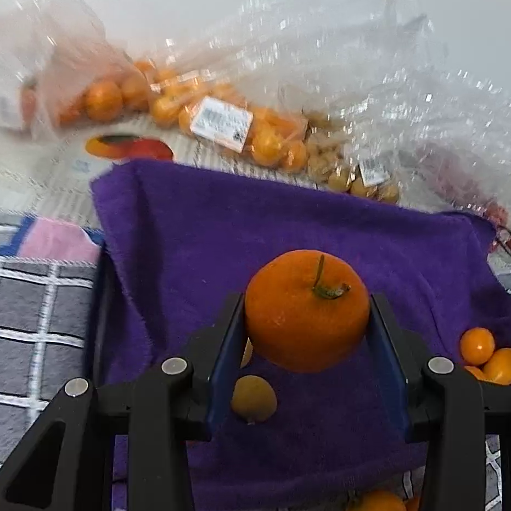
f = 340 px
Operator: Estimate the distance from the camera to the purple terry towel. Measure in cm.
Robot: Approximately 24.8 cm.
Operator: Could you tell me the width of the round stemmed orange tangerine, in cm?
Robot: Approximately 3.9 cm.
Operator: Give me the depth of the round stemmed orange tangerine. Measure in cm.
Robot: Approximately 9.6 cm.
